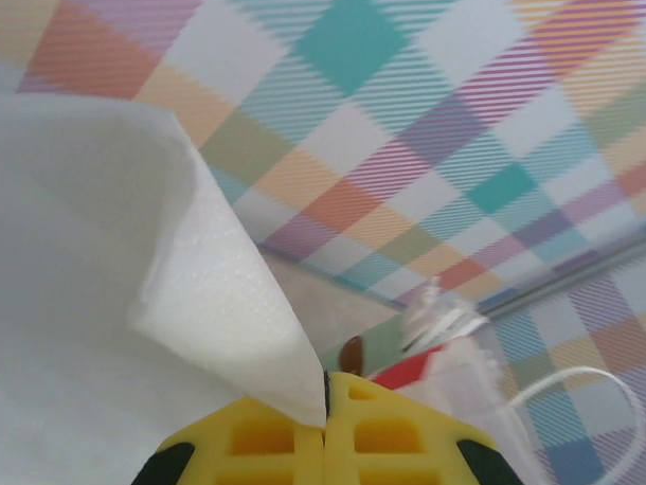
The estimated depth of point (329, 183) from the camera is 57 centimeters.
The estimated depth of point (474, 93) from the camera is 48 centimeters.
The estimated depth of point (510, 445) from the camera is 32 centimeters.
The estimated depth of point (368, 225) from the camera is 66 centimeters.
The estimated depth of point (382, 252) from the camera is 72 centimeters.
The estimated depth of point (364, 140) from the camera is 52 centimeters.
